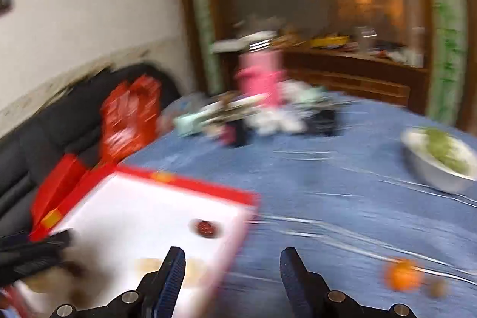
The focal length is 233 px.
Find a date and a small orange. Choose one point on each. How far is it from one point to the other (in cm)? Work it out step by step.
Date: pixel (205, 228), depth ≈ 24.3 cm
Small orange: pixel (402, 275), depth ≈ 15.5 cm
Gap in the image plane ≈ 18.3 cm
Depth gap = 24.3 − 15.5 = 8.8 cm
Straight-line distance = √(gap in the image plane² + depth gap²) = √(18.3² + 8.8²) = 20.3 cm
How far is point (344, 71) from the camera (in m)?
0.917
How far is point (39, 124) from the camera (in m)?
0.796
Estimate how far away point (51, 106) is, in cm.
86.4
